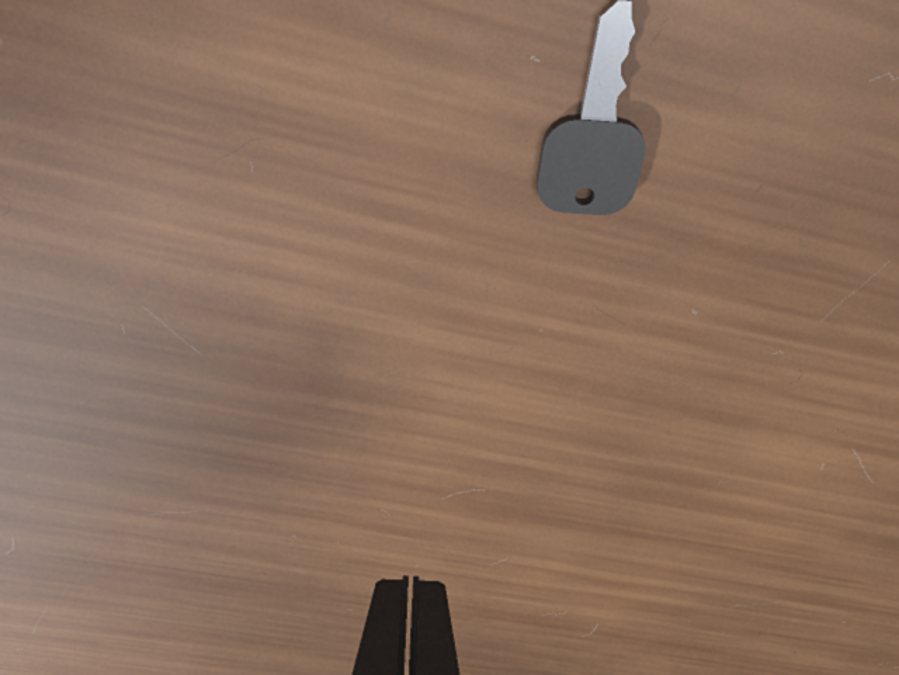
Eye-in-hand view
[INFO] the key left/right of gripper: right
[INFO] the point at (718, 78) sideways correction (cm; use signs: + is left): -6
[INFO] measured fingertip distance to the point at (469, 564) (cm): 12
[INFO] approach-axis distance from fingertips to the key (cm): 7
[INFO] range to the point at (510, 561) from gripper tips (cm): 12
